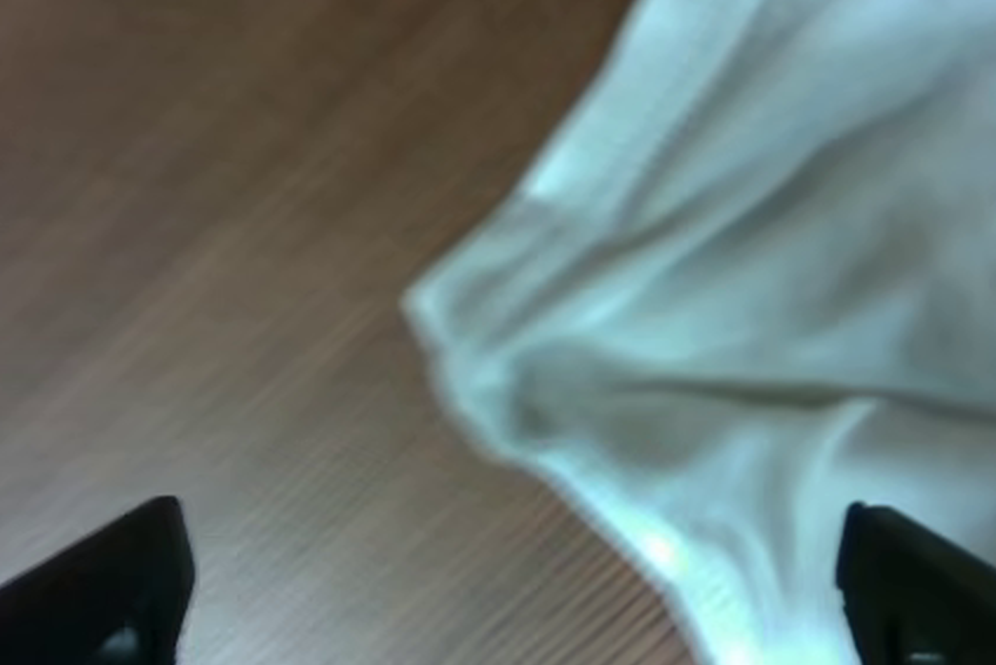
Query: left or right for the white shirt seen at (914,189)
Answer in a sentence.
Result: Compared with the jaws, the white shirt seen at (914,189) is off to the right.
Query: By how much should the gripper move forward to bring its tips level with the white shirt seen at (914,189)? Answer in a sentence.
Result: Ignoring sideways offset, the white shirt seen at (914,189) is ahead of the fingertips along the gripper's pointing direction by 5.1 centimetres.
